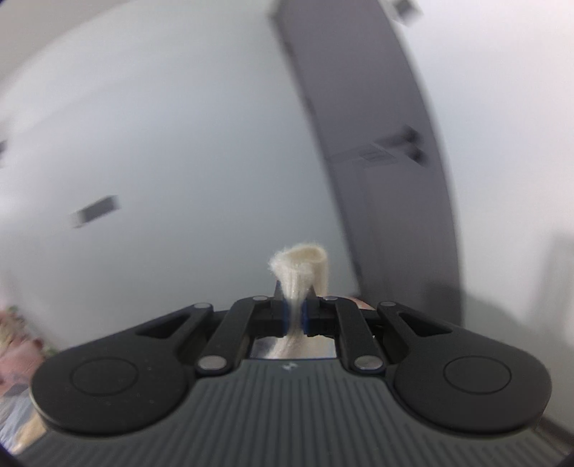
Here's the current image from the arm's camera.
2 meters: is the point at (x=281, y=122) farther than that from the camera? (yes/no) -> No
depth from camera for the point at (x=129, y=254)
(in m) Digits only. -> 1.40
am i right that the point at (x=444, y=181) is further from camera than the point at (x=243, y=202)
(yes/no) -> No
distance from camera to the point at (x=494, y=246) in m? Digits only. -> 0.63
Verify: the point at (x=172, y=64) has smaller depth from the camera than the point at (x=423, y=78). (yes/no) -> No
